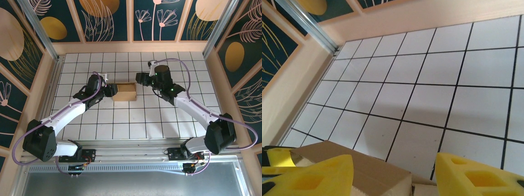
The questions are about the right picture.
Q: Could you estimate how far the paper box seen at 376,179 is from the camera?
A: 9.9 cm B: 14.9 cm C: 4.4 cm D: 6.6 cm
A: B
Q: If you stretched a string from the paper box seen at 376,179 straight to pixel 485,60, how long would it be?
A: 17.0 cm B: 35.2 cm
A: B
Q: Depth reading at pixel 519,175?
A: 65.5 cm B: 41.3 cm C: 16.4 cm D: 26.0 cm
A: D
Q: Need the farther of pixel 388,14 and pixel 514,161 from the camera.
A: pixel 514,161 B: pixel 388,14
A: B
